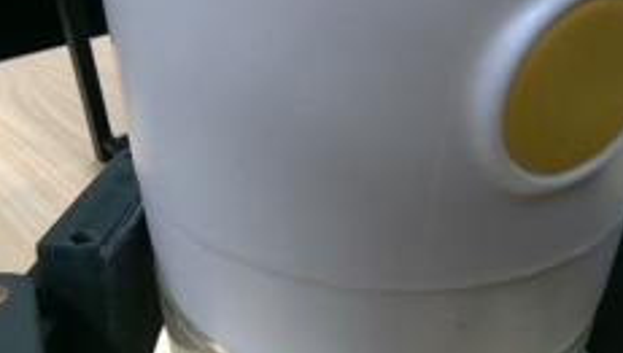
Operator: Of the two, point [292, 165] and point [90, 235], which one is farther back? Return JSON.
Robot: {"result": "point [90, 235]"}
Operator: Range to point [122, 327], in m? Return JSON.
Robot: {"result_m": 0.074}
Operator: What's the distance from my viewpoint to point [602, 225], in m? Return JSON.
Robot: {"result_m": 0.055}
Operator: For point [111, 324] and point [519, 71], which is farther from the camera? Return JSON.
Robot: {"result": "point [111, 324]"}
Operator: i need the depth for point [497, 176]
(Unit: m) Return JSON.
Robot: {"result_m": 0.044}
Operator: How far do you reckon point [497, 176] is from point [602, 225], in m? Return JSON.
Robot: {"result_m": 0.018}
